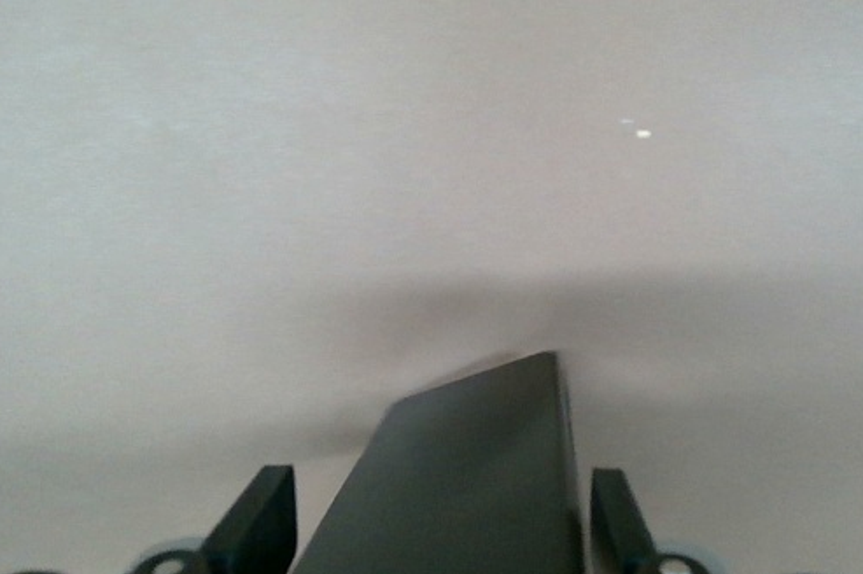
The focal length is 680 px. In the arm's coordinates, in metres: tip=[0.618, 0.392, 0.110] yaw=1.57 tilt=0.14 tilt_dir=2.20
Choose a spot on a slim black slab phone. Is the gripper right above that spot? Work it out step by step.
Slim black slab phone: pixel (454, 506)
Going straight down, the gripper lands at: (436, 417)
Offset right in the image ~ 0.003 m
Offset up in the image ~ -0.010 m
Image right, in the arm's axes = (cos(yaw), sin(yaw)) = (cos(1.57), sin(1.57)) = (0.001, 1.000)
Image up, in the arm's axes = (-sin(yaw), cos(yaw)) = (-1.000, 0.001)
Move = offset right * image right + offset up * image up = 0.003 * (0.001, 1.000) + (-0.010) * (-1.000, 0.001) = (0.010, 0.003) m
New position = tip + move = (0.618, 0.392) + (0.010, 0.003) = (0.628, 0.395) m
Distance to move = sqrt(0.010**2 + 0.003**2) = 0.010 m
Lined up (within 0.02 m)? 0.010 < 0.02, so yes
